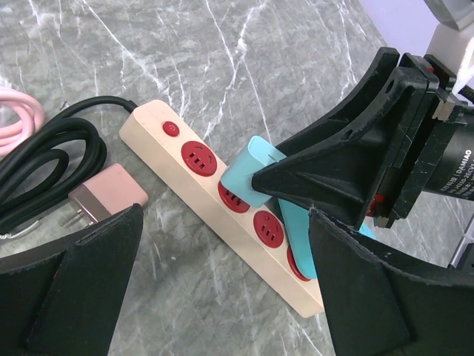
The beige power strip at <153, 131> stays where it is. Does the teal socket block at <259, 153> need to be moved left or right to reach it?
left
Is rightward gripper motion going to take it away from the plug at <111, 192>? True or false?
true
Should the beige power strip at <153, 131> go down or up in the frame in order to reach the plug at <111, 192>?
down
